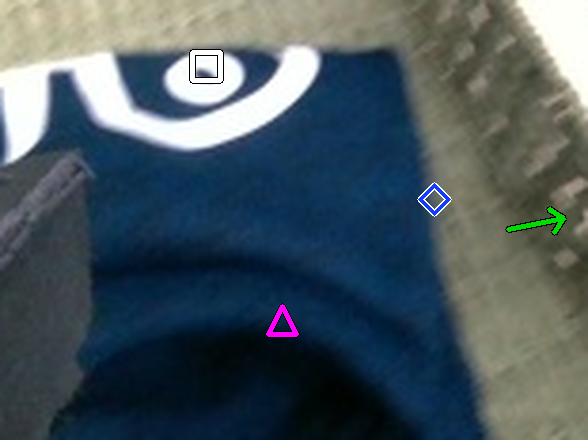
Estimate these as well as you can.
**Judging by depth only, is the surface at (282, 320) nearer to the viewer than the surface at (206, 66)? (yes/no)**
yes

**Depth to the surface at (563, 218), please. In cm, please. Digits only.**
24.7

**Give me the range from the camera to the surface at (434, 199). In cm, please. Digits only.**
26.4

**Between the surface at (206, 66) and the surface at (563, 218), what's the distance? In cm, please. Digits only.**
12.4

